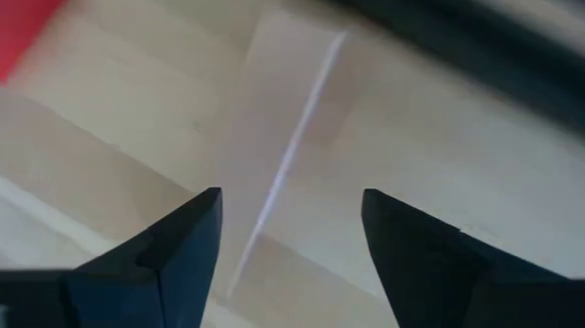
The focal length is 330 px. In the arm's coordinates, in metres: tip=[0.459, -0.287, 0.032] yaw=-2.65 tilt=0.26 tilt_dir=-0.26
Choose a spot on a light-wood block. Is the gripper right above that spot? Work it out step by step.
Light-wood block: pixel (284, 148)
Where the gripper would land: (303, 175)
Offset right in the picture: about -0.008 m
Offset up in the picture: about 0.012 m
Picture right, in the arm's axes = (cos(yaw), sin(yaw)) = (cos(-2.65), sin(-2.65)) = (-0.882, -0.472)
Picture up, in the arm's axes = (-sin(yaw), cos(yaw)) = (0.472, -0.882)
Move = offset right * picture right + offset up * picture up = -0.008 * (-0.882, -0.472) + 0.012 * (0.472, -0.882) = (0.013, -0.007) m
New position = tip + move = (0.459, -0.287) + (0.013, -0.007) = (0.472, -0.294) m
Length of the move = sqrt(0.013^2 + (-0.007)^2) = 0.015 m
Lined up (within 0.02 m)? 0.015 < 0.02, so yes
